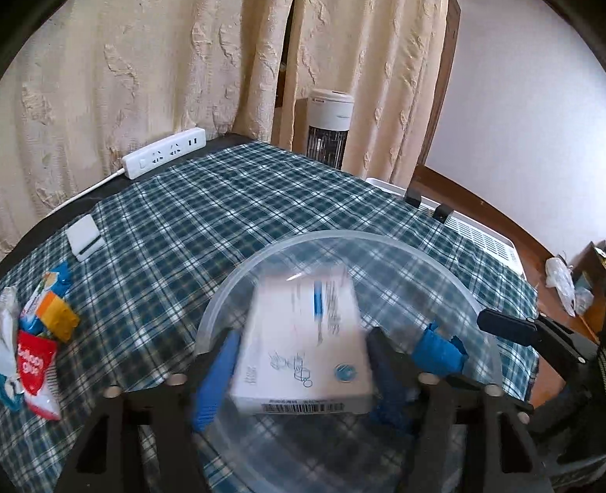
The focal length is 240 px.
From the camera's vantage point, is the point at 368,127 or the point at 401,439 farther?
the point at 368,127

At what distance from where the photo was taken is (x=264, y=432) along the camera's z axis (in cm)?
11.8

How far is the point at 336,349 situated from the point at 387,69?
2.962 feet

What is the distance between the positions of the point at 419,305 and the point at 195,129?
0.516 meters

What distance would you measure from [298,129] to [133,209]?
0.464 meters

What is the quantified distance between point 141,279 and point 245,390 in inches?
6.91

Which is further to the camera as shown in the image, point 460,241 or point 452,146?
point 452,146

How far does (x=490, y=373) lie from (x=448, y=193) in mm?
2619

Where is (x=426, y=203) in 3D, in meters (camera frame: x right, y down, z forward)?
(0.357, -0.132, 0.627)

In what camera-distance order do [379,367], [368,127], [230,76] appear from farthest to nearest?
[368,127]
[230,76]
[379,367]

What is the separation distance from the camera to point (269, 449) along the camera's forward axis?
11.0 cm

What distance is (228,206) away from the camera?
296 millimetres

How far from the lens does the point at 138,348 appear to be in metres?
0.147

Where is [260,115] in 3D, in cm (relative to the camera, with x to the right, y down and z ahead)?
(-9.6, -30.0, 48.3)

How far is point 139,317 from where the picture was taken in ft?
0.549

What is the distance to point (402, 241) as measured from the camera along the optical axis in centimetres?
27.4

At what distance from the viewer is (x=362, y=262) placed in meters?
0.231

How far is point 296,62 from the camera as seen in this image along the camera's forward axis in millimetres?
451

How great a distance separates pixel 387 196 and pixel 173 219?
30.5 cm

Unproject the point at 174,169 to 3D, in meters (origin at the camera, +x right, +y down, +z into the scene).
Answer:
(-0.234, -0.145, 0.378)

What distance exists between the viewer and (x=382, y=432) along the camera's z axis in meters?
0.121

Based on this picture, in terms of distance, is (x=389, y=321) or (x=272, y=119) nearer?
(x=389, y=321)

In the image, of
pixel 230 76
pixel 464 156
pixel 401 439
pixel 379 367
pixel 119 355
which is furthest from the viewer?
pixel 464 156
